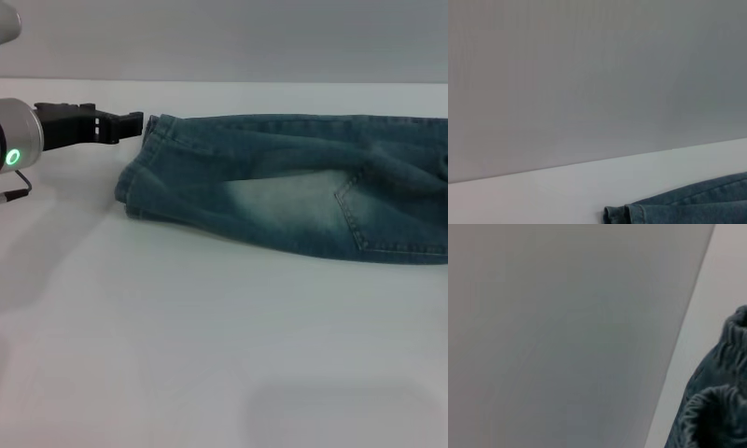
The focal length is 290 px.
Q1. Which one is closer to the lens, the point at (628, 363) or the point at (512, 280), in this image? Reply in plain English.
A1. The point at (512, 280) is closer to the camera.

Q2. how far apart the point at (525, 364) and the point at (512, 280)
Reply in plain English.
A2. Around 112 mm, point to point.

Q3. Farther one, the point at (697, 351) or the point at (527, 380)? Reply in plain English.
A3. The point at (527, 380), I'd say.

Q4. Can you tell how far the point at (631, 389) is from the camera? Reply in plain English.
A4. It's about 429 mm away.

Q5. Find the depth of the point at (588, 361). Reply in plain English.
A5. 398 mm or so.

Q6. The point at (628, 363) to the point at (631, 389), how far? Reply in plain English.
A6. ~46 mm

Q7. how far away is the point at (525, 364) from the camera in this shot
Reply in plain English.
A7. Estimated at 386 mm.

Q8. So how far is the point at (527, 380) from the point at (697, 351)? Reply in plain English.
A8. About 222 mm, straight-line.

